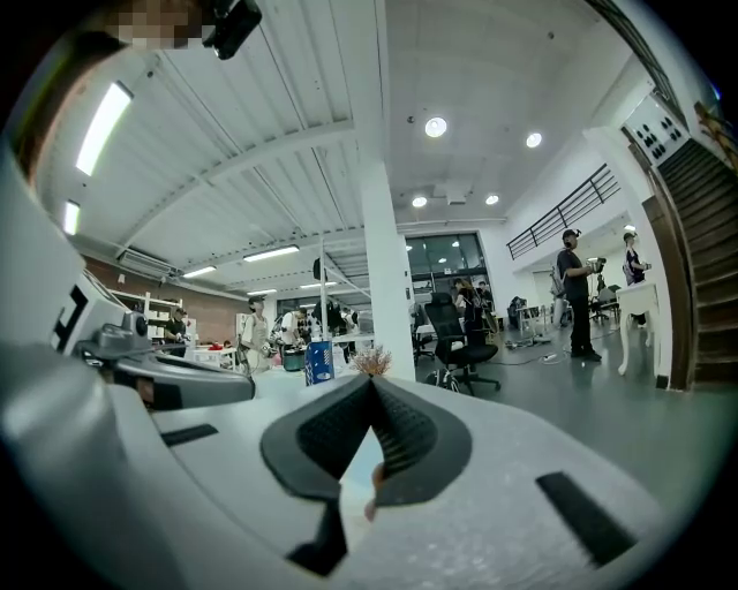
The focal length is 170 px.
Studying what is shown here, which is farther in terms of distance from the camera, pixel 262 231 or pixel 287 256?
pixel 287 256

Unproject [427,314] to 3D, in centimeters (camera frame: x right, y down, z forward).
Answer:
(64.6, 28.4, 194.7)

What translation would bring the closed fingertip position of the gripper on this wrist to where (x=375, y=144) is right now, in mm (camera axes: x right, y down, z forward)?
(45, -1414, 1248)

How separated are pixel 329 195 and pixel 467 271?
647.5 cm

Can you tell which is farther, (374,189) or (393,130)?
(393,130)

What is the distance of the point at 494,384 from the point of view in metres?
1.55

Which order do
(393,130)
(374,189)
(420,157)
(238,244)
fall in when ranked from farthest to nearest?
(420,157)
(393,130)
(238,244)
(374,189)

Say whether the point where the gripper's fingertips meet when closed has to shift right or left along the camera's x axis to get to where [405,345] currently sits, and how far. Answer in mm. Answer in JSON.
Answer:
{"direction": "right", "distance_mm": 241}

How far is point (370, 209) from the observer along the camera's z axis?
1.41m

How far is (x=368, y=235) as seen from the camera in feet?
4.48

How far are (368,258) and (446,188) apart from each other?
6099 mm

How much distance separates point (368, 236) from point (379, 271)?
310 mm

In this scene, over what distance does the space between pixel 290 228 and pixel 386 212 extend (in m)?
2.28

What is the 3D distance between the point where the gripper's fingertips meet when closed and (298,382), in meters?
1.84

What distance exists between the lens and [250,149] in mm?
1306

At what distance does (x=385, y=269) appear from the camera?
1.29m

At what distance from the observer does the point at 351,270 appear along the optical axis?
232.0cm

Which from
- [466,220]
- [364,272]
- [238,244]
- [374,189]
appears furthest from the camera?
[466,220]

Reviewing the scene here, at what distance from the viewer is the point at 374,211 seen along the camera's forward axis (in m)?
1.40

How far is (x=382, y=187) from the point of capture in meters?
1.45

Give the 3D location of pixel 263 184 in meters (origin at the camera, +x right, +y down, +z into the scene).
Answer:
(-1.396, -1.357, 1.844)

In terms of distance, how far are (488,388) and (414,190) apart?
660.9 cm

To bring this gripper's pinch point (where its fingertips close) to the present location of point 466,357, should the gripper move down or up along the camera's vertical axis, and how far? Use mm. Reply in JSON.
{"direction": "down", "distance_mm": 603}

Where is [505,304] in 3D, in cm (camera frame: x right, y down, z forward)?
(512.0, 58.5, 566.6)

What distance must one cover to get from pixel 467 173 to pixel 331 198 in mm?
5544

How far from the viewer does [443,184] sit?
554.8cm

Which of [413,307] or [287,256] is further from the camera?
[413,307]
